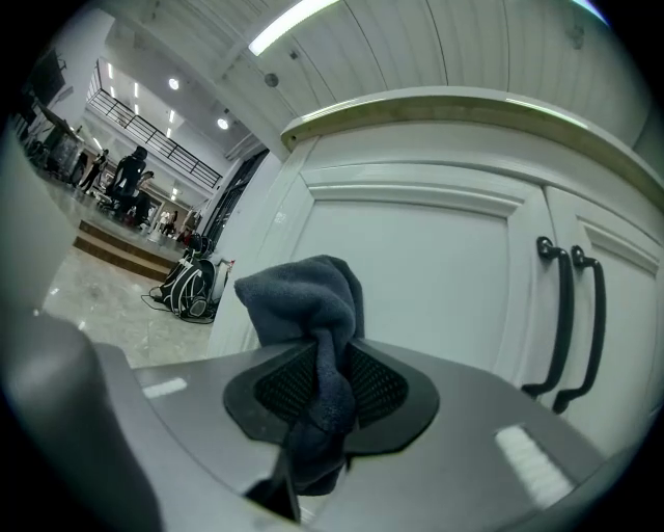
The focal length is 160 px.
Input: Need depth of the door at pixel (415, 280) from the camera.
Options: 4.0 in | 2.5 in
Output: 4.0 in
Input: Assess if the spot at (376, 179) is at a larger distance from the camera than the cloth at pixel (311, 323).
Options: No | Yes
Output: Yes
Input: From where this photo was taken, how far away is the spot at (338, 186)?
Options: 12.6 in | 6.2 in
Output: 6.2 in
